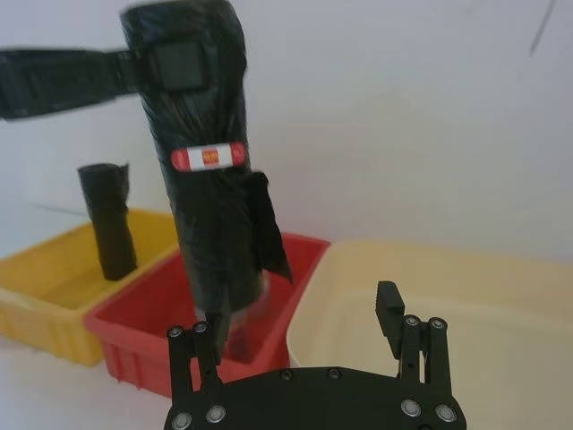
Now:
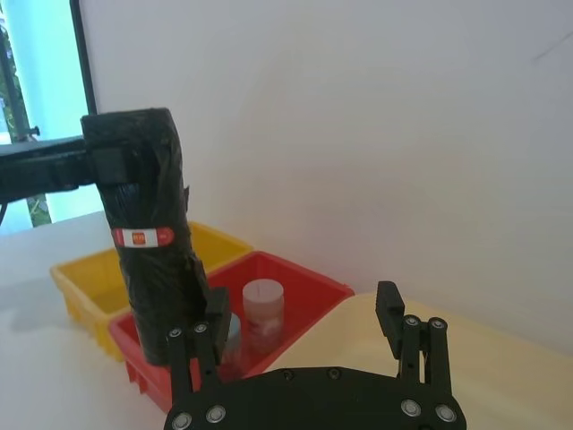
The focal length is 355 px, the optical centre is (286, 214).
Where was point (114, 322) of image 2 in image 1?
[89, 314]
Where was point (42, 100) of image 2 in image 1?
out of view
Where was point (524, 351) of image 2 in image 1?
[482, 261]
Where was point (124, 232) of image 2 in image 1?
[191, 152]
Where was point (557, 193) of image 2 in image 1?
[491, 126]
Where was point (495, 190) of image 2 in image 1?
[442, 129]
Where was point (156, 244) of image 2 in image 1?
[230, 162]
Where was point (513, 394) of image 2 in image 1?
[477, 300]
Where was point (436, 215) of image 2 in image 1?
[392, 160]
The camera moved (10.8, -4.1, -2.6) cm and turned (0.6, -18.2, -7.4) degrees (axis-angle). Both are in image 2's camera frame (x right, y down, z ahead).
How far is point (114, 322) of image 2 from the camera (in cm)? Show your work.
Match in image 1: (89, 314)
Lens distortion: small
With the camera's turn undone = (89, 314) rotated by (-0.6, 18.2, 7.4) degrees = (208, 290)
Shift in x = 208 − 114 = 94 px
Pixels from centre = 208 − 286 = -78 px
Depth = (focal length × move right − pixels from centre × move ahead) / shift = (355 × 10.8 − (-78) × (-2.6)) / 94 = (3834 − 202.8) / 94 = 3631.2 / 94 = 38.6 cm
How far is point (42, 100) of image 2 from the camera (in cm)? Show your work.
Match in image 1: out of view, so can't triangulate
Depth by eye ≈ 132.3 cm
